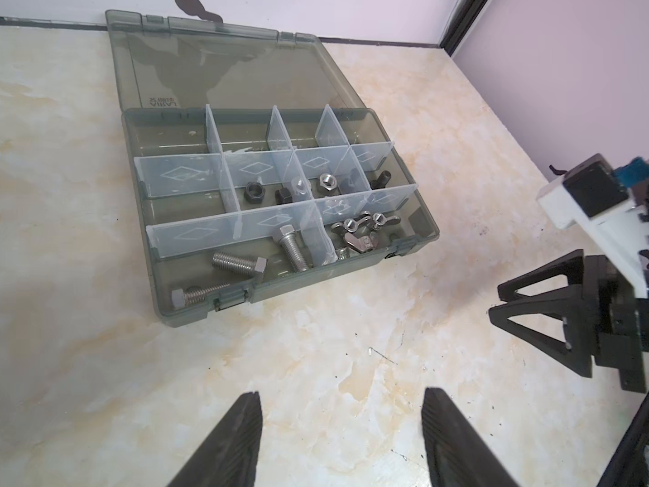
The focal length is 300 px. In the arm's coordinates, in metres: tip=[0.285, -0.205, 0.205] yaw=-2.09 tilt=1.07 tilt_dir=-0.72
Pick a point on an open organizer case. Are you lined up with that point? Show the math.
Open organizer case: at (300, 283)
Where the gripper would land if lowered straight down: (257, 433)
Gap right in the image ≈ 0.021 m
Gap up in the image ≈ 0.113 m
Image right, in the arm's axes = (cos(yaw), sin(yaw)) = (cos(-2.09), sin(-2.09)) = (-0.496, -0.868)
Image up, in the arm's axes = (-sin(yaw), cos(yaw)) = (0.868, -0.496)
Move = gap right · image right + gap up · image up = 0.021 · (-0.496, -0.868) + 0.113 · (0.868, -0.496) = (0.088, -0.074) m
Goal = tip + move = (0.285, -0.205) + (0.088, -0.074) = (0.373, -0.279) m
Length of the move = √(0.088² + (-0.074)²) = 0.115 m
Lined up (within 0.02 m)? 0.115 ≥ 0.02, so no
